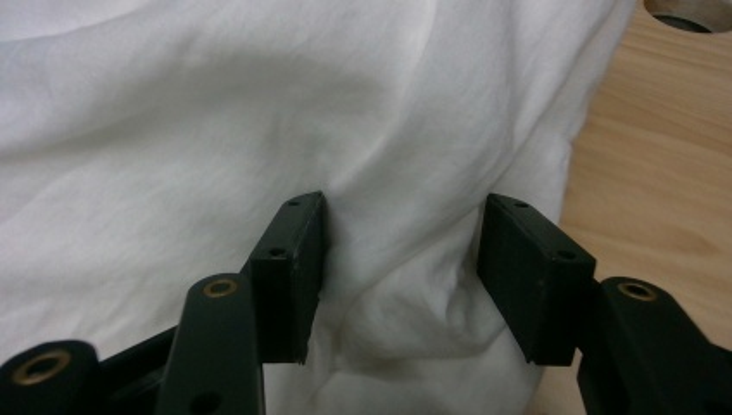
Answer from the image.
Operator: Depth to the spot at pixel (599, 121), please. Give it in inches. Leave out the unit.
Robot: 6.7
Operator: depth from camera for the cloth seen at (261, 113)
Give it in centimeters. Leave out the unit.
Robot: 12.8
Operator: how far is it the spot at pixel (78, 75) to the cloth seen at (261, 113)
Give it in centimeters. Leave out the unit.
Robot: 6.3
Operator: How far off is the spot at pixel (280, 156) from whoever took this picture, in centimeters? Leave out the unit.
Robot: 12.9
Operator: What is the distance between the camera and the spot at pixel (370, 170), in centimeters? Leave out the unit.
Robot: 10.6
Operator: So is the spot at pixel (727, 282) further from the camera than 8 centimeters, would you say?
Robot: yes
